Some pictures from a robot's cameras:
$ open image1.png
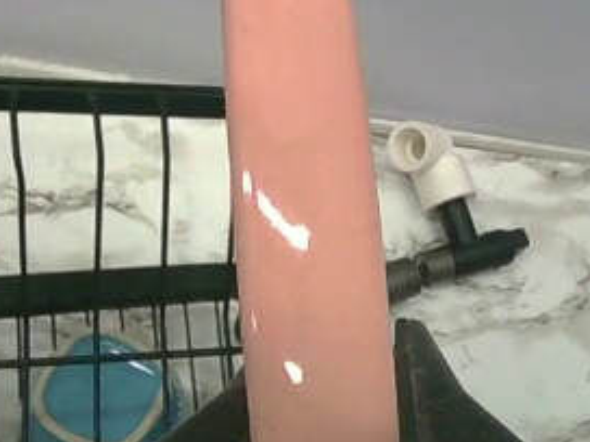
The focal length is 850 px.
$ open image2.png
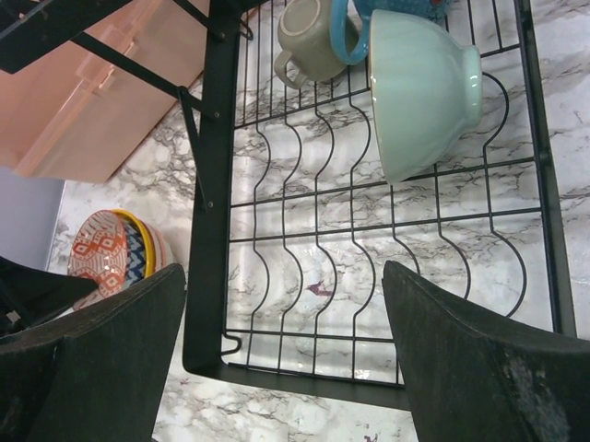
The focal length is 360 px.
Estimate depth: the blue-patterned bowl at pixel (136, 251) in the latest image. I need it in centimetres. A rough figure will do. Roughly 36 cm.
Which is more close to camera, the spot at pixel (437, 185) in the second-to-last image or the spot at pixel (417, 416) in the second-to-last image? The spot at pixel (417, 416) in the second-to-last image.
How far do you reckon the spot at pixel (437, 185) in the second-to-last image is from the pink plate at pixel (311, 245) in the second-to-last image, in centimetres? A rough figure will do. Roughly 47 cm.
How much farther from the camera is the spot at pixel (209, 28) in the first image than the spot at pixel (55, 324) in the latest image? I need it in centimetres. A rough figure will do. 46 cm.
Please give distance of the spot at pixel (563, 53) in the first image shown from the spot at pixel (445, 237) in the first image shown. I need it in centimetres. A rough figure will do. Roughly 14 cm.
